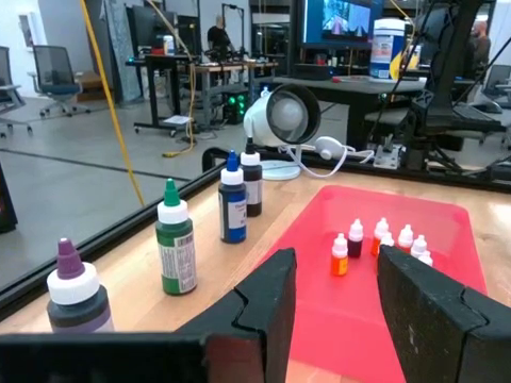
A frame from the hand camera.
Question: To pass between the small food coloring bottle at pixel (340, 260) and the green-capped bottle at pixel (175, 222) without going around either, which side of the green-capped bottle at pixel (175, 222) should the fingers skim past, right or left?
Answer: right

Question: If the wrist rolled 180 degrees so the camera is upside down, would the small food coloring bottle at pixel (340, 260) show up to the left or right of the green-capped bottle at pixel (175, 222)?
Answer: left

